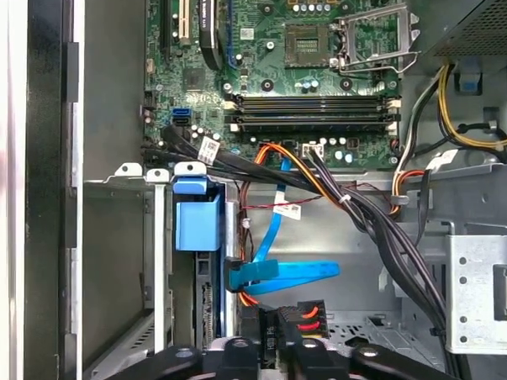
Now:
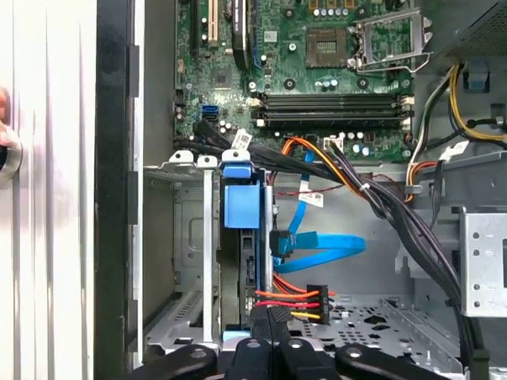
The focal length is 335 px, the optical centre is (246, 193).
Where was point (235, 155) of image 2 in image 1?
[190, 168]
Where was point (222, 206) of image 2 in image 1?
[174, 226]
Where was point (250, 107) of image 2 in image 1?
[224, 110]
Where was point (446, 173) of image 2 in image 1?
[434, 184]
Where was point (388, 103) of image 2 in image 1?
[373, 106]
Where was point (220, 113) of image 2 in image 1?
[193, 117]
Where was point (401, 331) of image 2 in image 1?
hidden
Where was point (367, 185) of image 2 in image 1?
[348, 196]
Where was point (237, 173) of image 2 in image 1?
[190, 189]
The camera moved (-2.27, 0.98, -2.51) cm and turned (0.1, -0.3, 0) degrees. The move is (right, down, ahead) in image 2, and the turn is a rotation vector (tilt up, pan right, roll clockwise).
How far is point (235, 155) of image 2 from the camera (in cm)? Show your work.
Match in image 1: (190, 168)
Lens distortion: small
With the camera's turn undone = (190, 168) rotated by (-0.1, 0.3, 0) degrees = (192, 169)
Shift in x = 192 - 235 = -43 px
Pixels from centre = 192 - 246 = -54 px
Depth = (focal length × move right - pixels from centre × move ahead) / shift = (335 × (-2.27) - (-54) × (-2.51)) / (-43) = (-760.45 - 135.54) / (-43) = -895.99 / (-43) = 20.8 cm
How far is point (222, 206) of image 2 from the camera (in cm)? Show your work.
Match in image 1: (174, 226)
Lens distortion: small
With the camera's turn undone = (174, 226) rotated by (-0.1, 0.3, 0) degrees = (176, 227)
Shift in x = 176 - 222 = -46 px
Pixels from centre = 176 - 246 = -70 px
Depth = (focal length × move right - pixels from centre × move ahead) / shift = (335 × (-2.27) - (-70) × (-2.51)) / (-46) = (-760.45 - 175.7) / (-46) = -936.15 / (-46) = 20.4 cm
